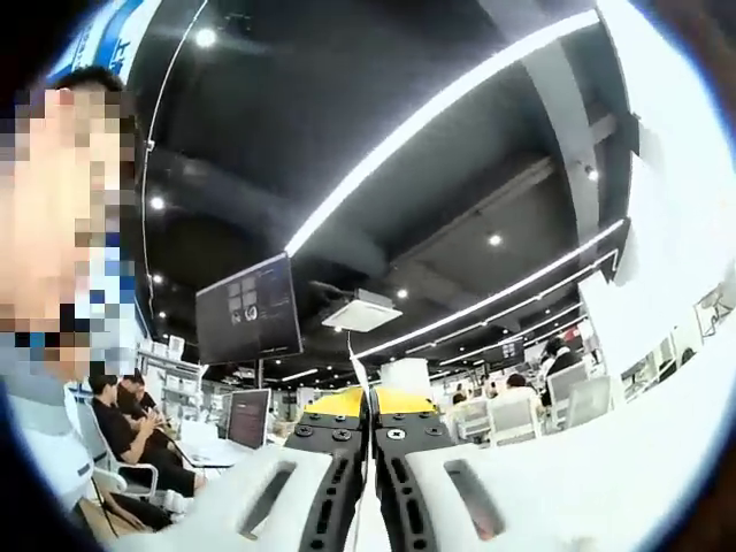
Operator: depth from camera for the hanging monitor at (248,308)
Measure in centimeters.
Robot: about 82.7 centimeters
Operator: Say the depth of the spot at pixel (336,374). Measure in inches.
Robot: about 203.8 inches
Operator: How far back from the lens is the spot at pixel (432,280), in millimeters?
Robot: about 3659 millimeters
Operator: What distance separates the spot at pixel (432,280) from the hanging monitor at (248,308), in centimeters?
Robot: about 318.0 centimeters
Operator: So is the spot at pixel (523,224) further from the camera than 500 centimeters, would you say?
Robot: no
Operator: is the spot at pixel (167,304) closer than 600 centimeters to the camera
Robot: yes
